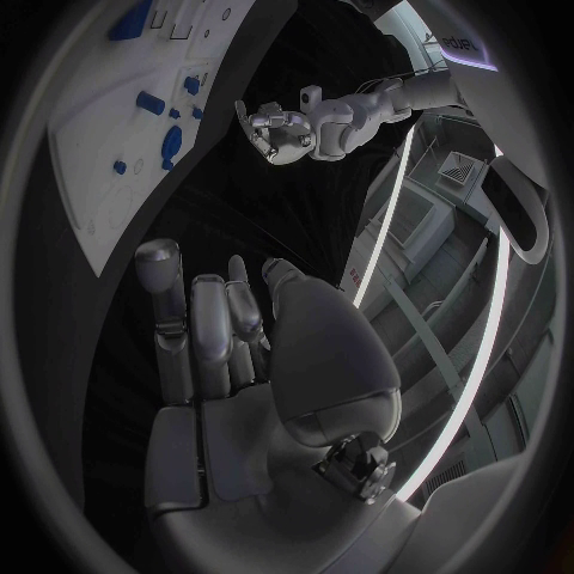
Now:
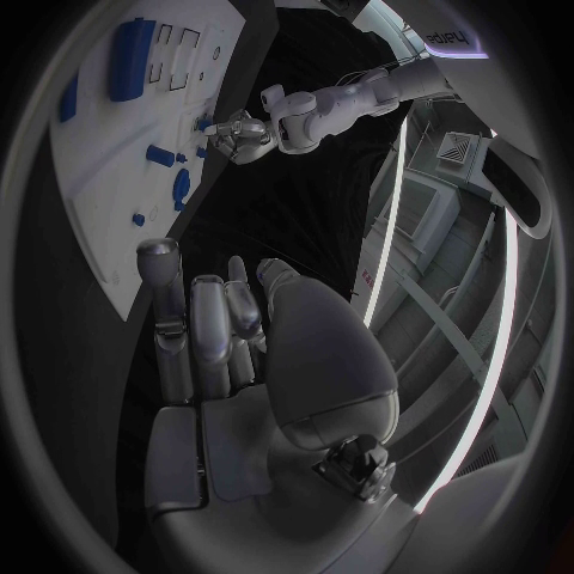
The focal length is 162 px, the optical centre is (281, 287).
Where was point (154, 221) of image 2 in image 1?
[138, 175]
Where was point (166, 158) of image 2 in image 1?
[156, 105]
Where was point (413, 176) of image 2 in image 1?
[412, 186]
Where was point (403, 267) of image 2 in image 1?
[391, 272]
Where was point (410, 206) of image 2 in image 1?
[405, 214]
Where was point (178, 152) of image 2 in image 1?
[172, 107]
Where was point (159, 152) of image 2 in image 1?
[151, 99]
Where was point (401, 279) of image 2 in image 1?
[387, 283]
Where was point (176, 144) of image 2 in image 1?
[171, 97]
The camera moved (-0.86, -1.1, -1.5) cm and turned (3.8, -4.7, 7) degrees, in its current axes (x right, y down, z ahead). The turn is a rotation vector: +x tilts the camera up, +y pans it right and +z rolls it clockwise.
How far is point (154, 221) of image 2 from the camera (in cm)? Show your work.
Same point in image 1: (138, 175)
Lens distortion: too large to triangulate
Depth by eye: about 18.7 cm
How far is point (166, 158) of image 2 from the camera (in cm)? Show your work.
Same point in image 1: (156, 105)
Lens distortion: too large to triangulate
Depth by eye: about 11.8 cm
